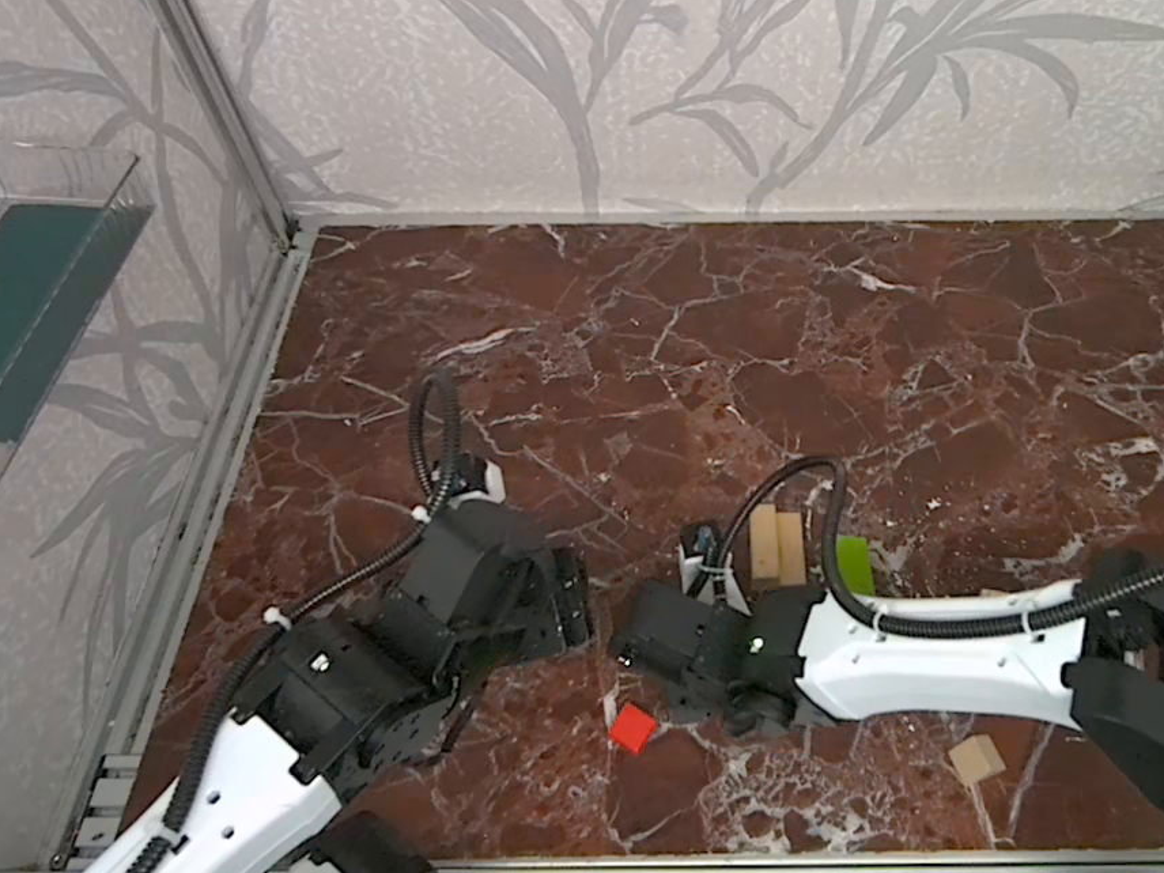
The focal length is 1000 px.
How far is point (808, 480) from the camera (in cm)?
101.4
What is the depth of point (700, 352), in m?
1.12
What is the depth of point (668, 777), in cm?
83.0
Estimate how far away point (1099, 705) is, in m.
0.47
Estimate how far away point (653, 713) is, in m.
0.86
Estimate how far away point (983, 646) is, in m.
0.52
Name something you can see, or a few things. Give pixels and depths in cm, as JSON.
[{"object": "red block", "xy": [632, 726], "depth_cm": 84.9}, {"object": "small wood cube", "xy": [978, 759], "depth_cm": 82.6}]
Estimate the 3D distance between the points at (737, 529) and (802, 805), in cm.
23.8
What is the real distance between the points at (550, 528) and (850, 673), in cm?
46.8
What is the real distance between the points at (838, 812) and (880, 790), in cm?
3.9
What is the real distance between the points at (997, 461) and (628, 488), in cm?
38.0
